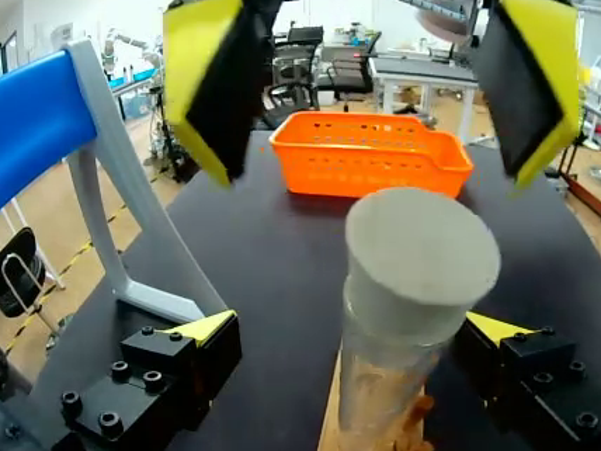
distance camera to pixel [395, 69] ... 5 ft
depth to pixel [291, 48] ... 7 ft
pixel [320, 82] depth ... 8 ft
